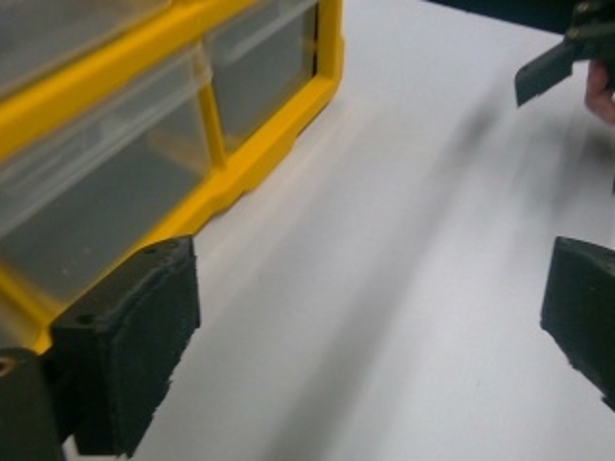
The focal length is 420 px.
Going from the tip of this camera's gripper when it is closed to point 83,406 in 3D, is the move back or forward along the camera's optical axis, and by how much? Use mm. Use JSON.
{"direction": "back", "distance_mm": 46}

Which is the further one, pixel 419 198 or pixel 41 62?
pixel 419 198

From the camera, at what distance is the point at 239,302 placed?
228mm

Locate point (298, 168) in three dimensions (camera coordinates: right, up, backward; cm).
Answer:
(-0.6, 4.4, -29.2)

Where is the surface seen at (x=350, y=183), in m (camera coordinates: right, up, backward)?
(0.030, 0.032, -0.284)

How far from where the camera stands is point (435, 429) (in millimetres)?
187

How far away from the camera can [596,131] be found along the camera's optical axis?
0.32 metres

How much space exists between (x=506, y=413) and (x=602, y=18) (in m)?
0.24

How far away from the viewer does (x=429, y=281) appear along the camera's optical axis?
0.23 meters

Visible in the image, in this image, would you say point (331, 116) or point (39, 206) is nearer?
point (39, 206)

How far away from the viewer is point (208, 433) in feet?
0.62

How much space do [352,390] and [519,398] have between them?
81 millimetres

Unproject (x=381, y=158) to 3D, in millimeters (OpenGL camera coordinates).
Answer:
(54, 52, -300)

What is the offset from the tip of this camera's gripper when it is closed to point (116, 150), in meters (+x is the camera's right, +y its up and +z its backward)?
(-0.091, 0.038, -0.054)

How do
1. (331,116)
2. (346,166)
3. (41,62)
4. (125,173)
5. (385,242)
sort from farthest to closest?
(331,116) > (346,166) > (385,242) > (125,173) > (41,62)

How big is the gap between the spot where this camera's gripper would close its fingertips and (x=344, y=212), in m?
0.16

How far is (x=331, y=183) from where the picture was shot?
28.4 cm

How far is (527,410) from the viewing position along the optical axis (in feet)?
0.63

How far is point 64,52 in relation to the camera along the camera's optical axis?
14.9cm

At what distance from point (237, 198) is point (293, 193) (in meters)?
0.04

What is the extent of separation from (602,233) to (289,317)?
0.21m

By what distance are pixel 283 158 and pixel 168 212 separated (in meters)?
0.10

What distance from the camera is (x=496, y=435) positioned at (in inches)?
7.27

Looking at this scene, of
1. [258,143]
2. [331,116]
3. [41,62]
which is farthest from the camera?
[331,116]

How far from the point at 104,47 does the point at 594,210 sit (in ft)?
0.97

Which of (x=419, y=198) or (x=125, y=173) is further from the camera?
(x=419, y=198)

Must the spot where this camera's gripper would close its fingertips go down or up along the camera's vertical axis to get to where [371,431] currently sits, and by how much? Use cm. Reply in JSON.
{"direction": "down", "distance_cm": 8.4}
